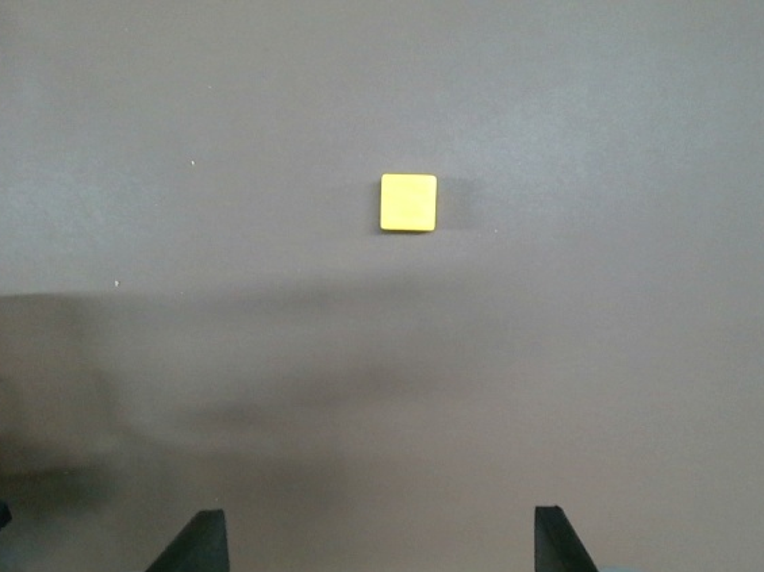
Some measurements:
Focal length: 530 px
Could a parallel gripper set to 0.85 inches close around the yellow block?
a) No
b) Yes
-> a) No
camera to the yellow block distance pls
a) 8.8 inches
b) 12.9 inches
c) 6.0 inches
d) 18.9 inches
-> d) 18.9 inches
